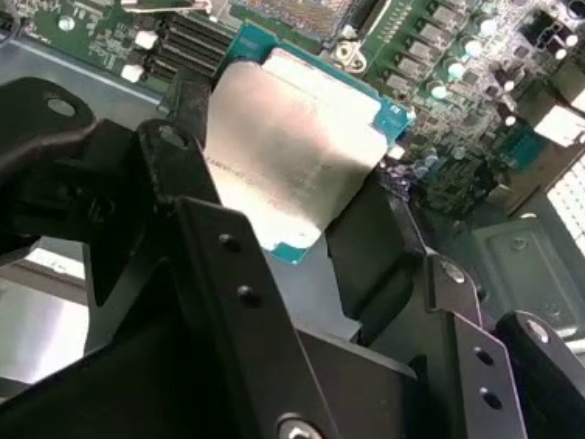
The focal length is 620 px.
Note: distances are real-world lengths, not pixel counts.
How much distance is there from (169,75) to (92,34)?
0.148 ft

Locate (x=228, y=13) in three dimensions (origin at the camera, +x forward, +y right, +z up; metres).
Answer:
(0.302, -0.032, 0.104)

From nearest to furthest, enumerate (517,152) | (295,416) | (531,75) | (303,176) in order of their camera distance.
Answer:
1. (295,416)
2. (303,176)
3. (531,75)
4. (517,152)

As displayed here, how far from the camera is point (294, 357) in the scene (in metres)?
0.075

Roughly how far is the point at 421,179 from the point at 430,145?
2.3cm

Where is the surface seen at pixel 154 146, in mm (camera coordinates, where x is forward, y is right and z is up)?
(106, -24, 13)

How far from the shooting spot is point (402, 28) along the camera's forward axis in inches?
12.32

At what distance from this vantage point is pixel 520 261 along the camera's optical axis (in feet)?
1.034

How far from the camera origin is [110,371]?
7.0 centimetres

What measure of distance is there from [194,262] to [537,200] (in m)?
0.298

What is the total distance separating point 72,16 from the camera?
30.0 centimetres

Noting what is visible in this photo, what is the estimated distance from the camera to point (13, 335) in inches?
15.19

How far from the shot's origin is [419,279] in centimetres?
11.8

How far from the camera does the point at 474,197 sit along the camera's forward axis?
1.241ft

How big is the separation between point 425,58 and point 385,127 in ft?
0.603

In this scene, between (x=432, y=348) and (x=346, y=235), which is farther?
(x=346, y=235)

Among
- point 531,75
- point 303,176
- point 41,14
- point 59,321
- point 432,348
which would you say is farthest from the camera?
point 59,321

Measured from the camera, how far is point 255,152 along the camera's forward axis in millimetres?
140

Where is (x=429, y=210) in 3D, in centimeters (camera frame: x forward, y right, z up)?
(38.3, 8.2, 0.6)

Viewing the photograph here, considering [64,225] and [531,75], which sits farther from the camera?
[531,75]

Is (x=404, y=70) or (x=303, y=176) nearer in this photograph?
(x=303, y=176)
